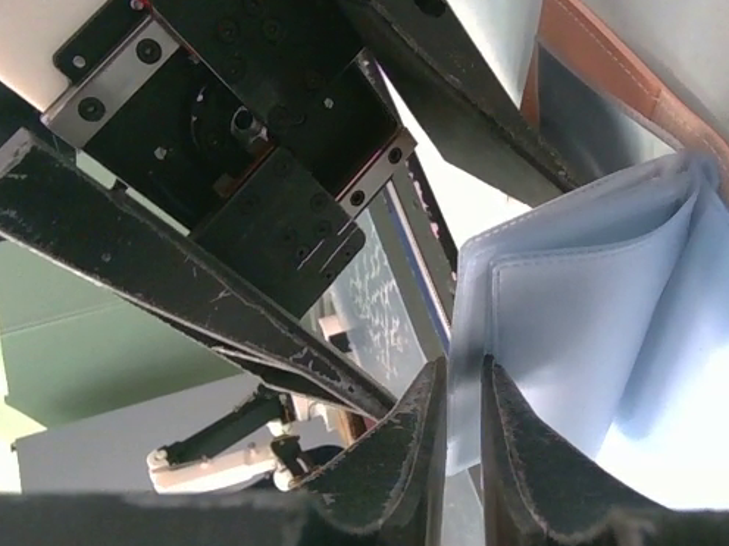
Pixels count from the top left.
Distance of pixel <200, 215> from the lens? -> I'd estimate 19.7cm.
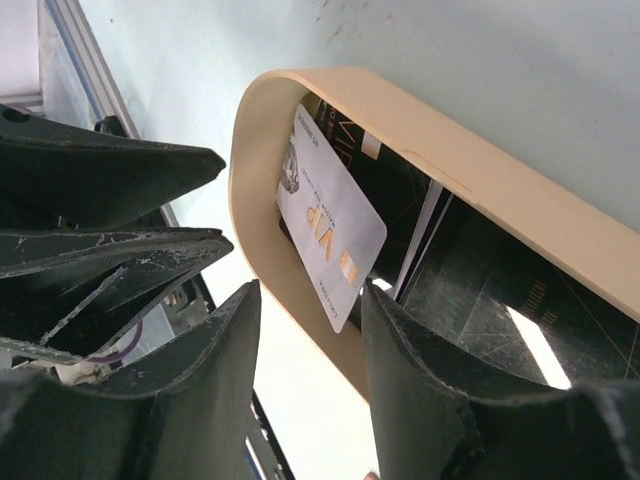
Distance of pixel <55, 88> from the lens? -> I'd estimate 55.4cm.
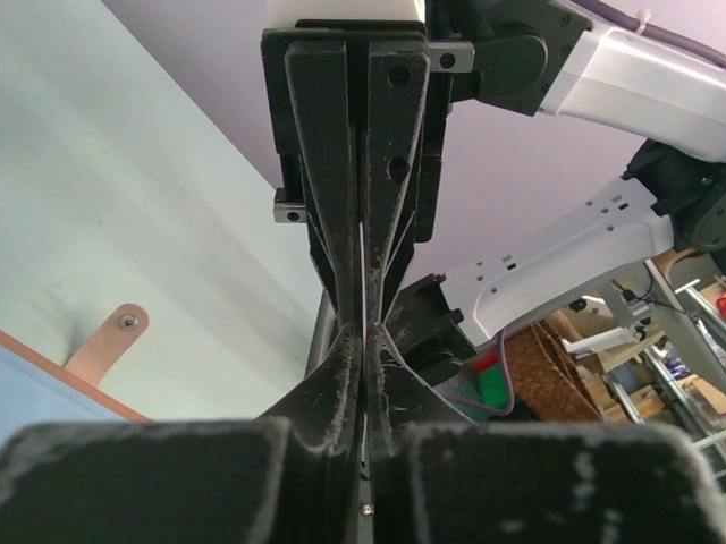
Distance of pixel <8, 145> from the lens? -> I'd estimate 33.4cm.
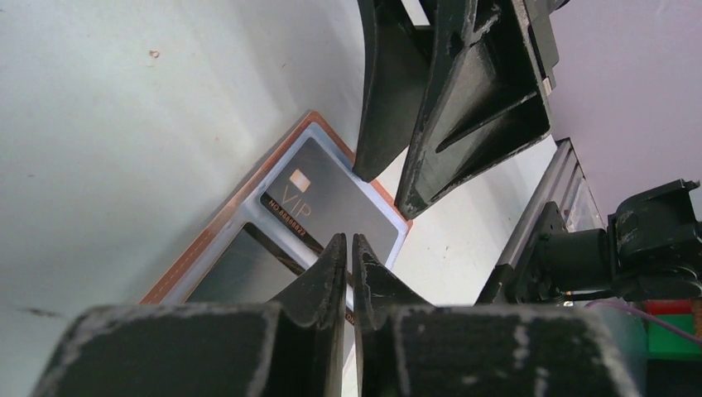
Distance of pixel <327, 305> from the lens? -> I'd estimate 7.6cm.
